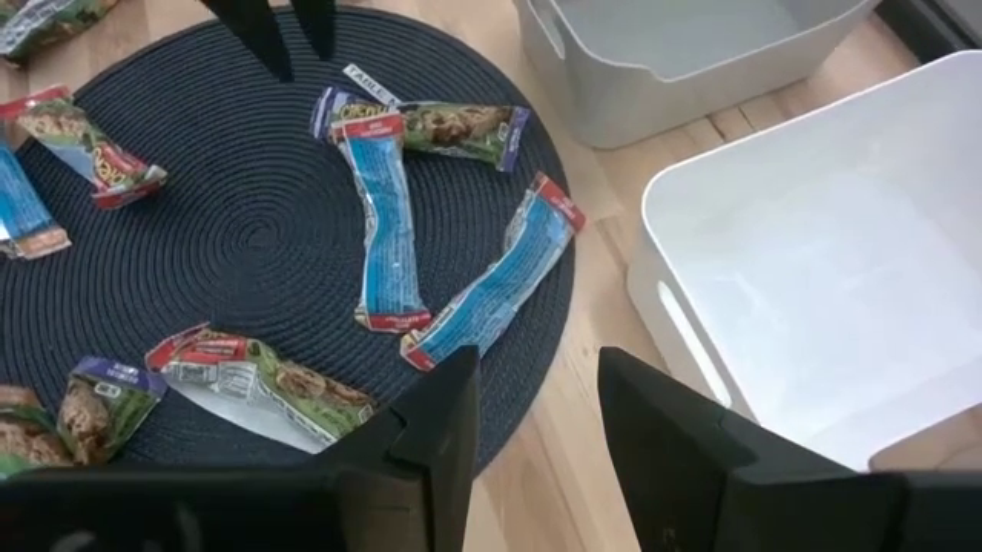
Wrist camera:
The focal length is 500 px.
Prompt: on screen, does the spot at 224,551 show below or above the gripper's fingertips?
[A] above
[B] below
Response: B

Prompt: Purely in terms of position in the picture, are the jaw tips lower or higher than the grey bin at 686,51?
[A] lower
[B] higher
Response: A

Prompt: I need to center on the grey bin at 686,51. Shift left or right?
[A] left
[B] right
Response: B

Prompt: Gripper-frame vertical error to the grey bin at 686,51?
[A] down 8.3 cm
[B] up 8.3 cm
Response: B

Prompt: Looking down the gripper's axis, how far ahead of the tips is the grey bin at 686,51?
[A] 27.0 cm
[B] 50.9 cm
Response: A

